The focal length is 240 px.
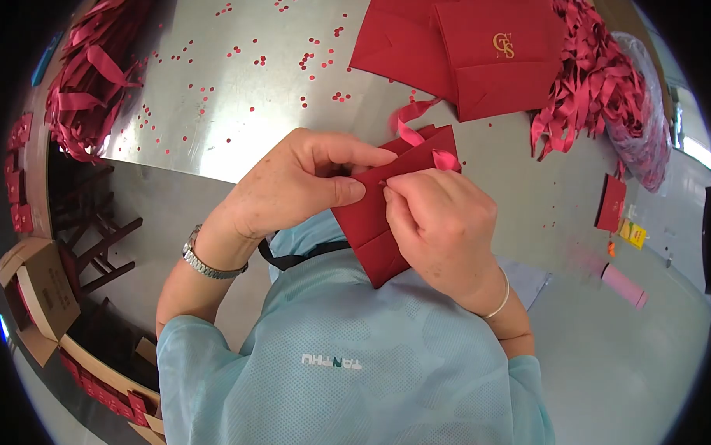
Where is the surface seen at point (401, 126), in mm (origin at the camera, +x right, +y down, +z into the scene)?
(44, -93, 216)

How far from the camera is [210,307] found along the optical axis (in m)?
0.21

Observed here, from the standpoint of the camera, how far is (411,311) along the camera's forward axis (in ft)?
0.65

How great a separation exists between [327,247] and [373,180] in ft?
0.51

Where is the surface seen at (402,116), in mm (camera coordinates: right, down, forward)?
(46, -106, 216)

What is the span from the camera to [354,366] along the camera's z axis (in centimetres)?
15.1

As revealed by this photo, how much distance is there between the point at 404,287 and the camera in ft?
0.75

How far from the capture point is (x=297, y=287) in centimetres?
26.7

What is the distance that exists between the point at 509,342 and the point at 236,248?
32.0cm

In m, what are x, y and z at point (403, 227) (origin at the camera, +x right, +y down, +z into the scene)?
(0.036, 0.003, 0.179)

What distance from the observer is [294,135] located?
0.513ft

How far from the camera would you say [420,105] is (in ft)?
0.72

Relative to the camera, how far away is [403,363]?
0.16 meters

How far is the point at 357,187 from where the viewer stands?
0.600ft
